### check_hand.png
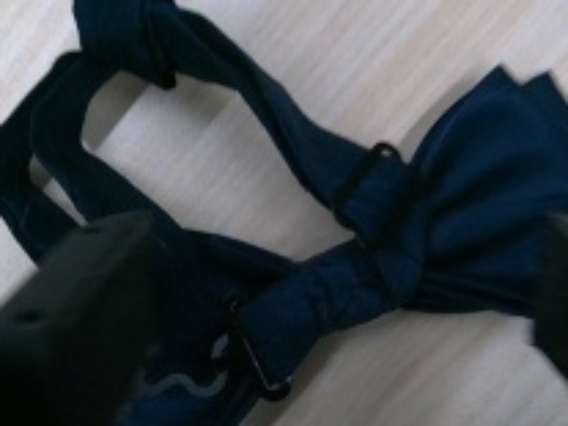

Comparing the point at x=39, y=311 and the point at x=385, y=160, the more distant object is the point at x=385, y=160.
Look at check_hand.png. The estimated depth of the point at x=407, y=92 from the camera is 13.4 cm.
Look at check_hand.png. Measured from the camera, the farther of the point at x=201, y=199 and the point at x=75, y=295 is the point at x=201, y=199.
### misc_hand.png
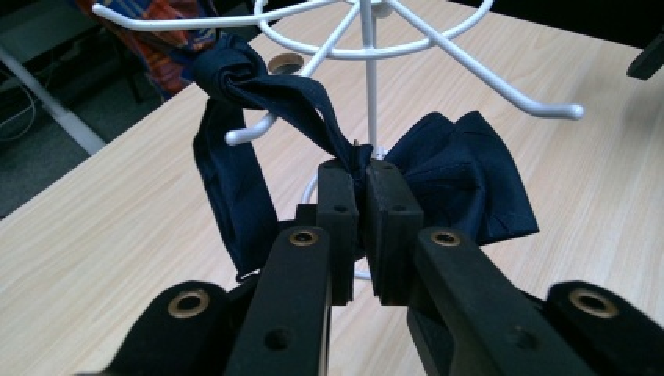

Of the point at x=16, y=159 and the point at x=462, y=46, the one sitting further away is the point at x=16, y=159.
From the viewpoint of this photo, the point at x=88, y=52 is 158.7 cm away.
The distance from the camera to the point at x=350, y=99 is 41.1 cm.
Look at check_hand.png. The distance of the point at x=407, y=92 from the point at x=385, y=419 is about 7.4 cm.
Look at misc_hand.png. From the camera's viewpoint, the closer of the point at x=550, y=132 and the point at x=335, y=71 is the point at x=550, y=132.
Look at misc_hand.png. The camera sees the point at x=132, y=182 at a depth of 36.3 cm.
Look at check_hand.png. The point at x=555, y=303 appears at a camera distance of 9.2 cm.
